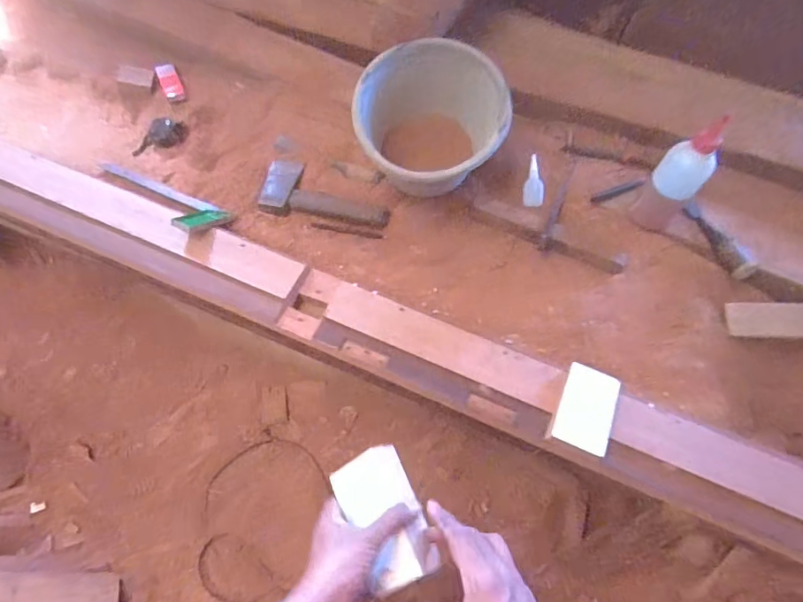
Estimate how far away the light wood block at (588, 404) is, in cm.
71.5
